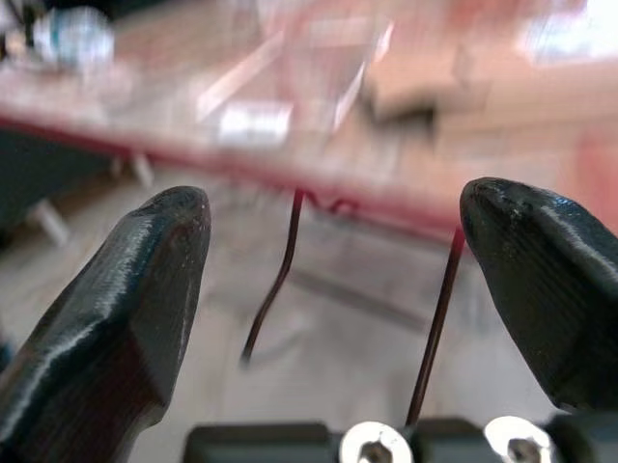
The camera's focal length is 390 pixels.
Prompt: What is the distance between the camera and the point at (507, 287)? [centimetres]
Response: Approximately 8.1 centimetres.

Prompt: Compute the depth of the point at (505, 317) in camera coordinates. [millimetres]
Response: Roughly 84 millimetres.

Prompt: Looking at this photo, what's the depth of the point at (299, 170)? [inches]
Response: I'd estimate 10.3 inches.

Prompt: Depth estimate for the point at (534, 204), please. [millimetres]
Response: The depth is 72 millimetres.

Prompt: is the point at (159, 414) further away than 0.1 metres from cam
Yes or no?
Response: No

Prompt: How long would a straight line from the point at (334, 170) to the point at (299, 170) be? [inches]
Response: ~0.9 inches

